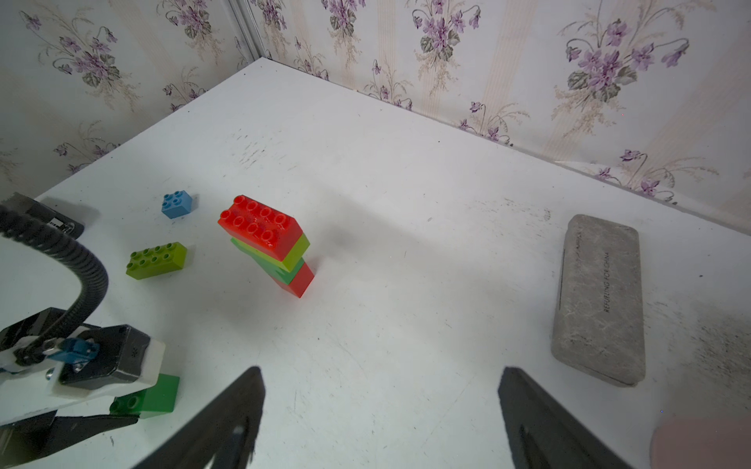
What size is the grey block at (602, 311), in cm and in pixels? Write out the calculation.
Actual size ~ 16.2 cm
Endpoints: (596, 377), (612, 222)
Size in pixels = sqrt((612 - 596)**2 + (377 - 222)**2) = 156 px
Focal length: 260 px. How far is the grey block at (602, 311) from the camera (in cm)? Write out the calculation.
Depth = focal length * actual size / size in pixels = 260 * 16.2 / 156 = 27.0 cm
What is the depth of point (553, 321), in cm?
28.8
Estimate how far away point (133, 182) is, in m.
0.480
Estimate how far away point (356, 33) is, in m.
0.516
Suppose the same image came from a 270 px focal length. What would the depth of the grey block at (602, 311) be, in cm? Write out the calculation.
Depth = focal length * actual size / size in pixels = 270 * 16.2 / 156 = 28.0 cm
